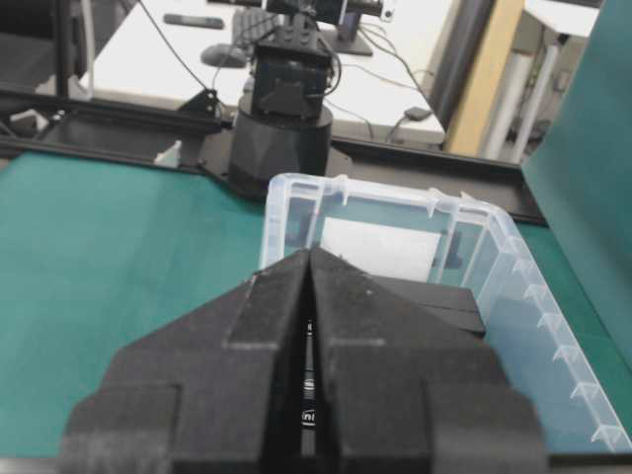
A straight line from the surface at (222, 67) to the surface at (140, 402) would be 1.22 m long.
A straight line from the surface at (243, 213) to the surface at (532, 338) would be 0.39 m long.
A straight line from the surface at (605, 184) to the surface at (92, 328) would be 0.53 m long.
